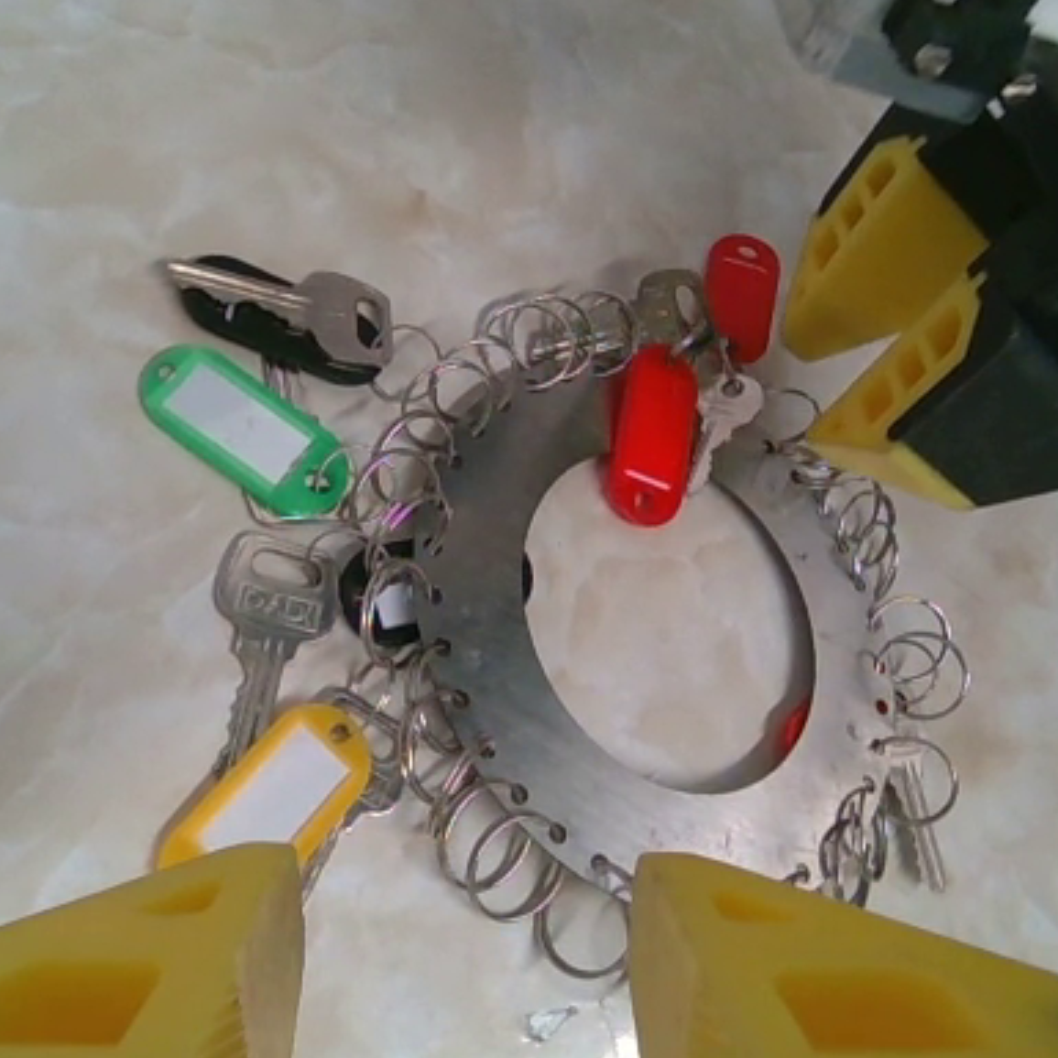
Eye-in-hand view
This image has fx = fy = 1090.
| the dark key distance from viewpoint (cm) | 24.4 |
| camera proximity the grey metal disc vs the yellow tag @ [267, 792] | yellow tag |
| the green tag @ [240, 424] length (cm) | 5.0 |
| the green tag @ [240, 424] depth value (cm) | 23.0 |
